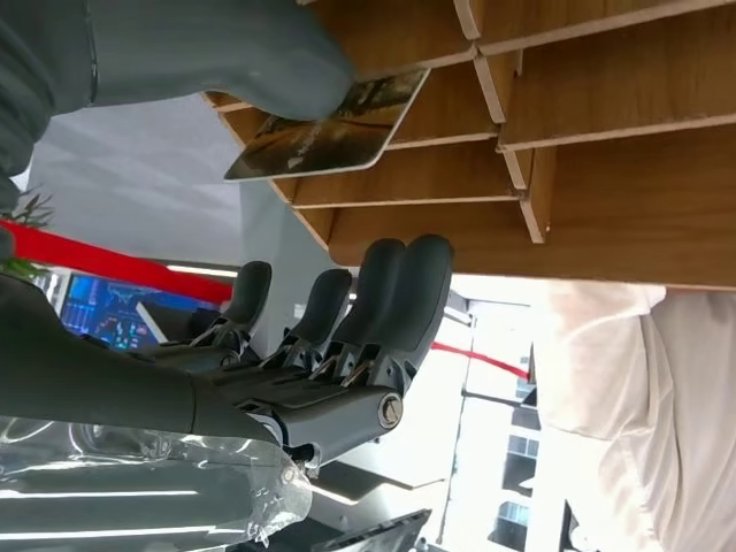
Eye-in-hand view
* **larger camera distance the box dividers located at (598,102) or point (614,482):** point (614,482)
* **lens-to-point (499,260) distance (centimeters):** 16.7
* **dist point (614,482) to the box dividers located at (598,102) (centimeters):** 36.8
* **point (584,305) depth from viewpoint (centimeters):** 39.4
